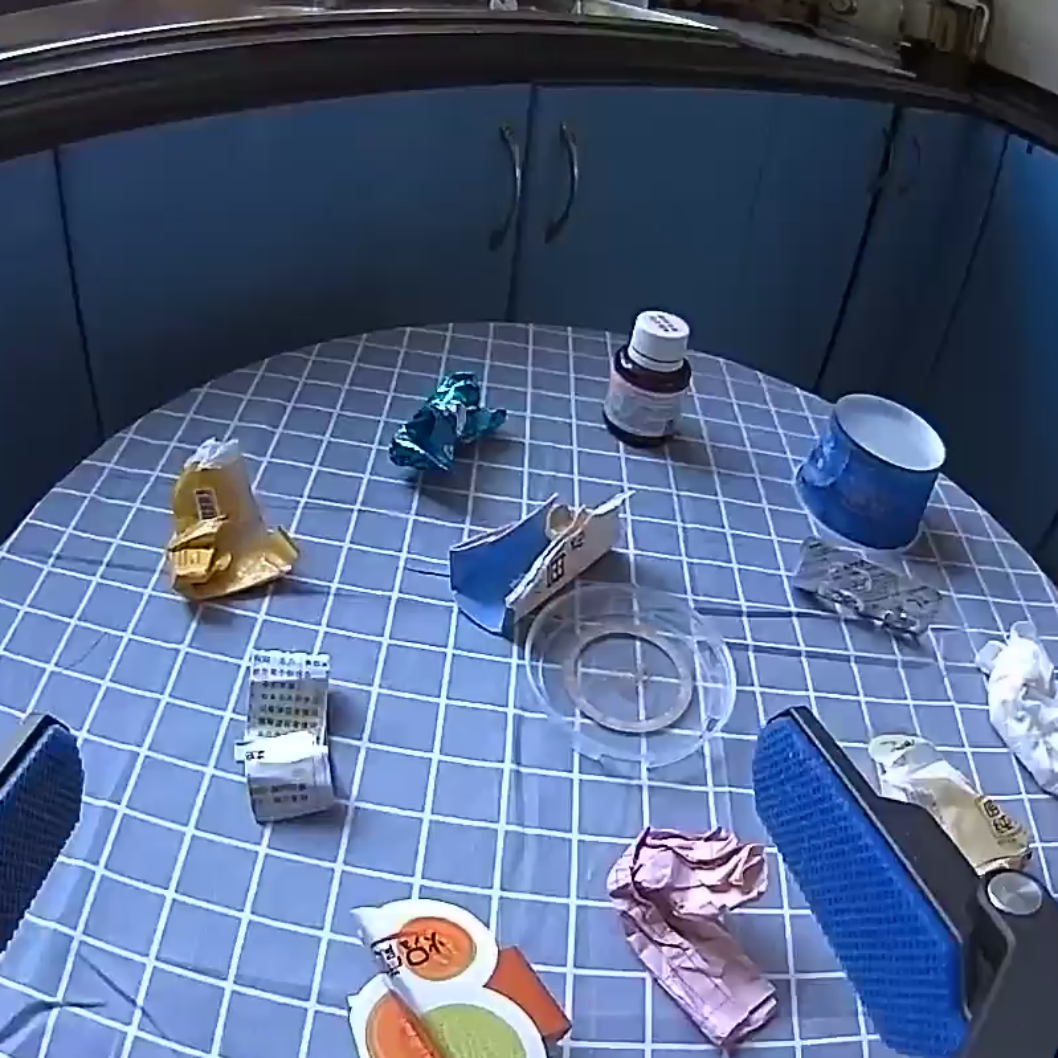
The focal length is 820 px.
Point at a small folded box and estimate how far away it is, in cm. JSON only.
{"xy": [286, 736], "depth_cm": 28.5}
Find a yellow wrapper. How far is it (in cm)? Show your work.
Location: (220, 525)
Edges: (166, 555), (259, 502)
Apparent size = sqrt((259 - 166)^2 + (555 - 502)^2) = 107 px
Actual size ≈ 4.9 cm
Distance from the camera = focal length * actual size / apparent size = 820 * 4.9 / 107 = 37.6 cm
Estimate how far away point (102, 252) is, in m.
0.478
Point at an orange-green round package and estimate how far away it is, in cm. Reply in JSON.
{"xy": [452, 1014], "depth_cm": 19.1}
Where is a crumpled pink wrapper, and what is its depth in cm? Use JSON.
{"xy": [691, 922], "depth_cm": 23.9}
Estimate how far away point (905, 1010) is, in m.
0.064
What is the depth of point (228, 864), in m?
0.257
